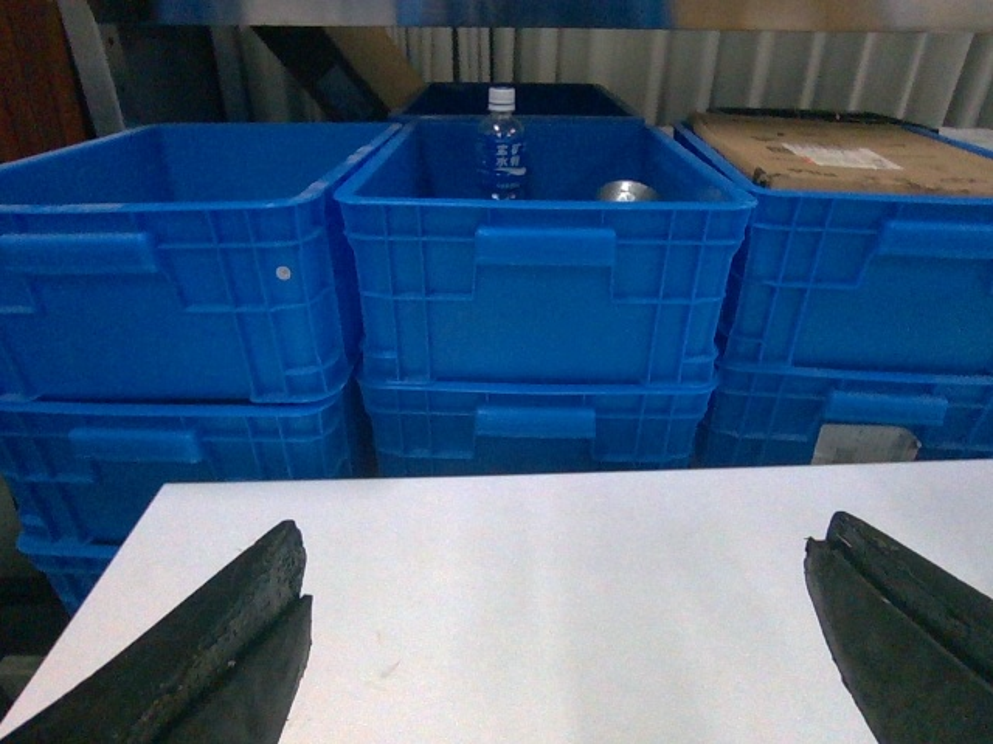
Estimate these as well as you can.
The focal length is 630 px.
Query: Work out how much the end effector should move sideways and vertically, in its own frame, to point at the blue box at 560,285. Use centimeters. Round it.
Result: right: 3 / down: 11
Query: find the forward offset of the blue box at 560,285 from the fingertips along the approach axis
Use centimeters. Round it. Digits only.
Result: 38
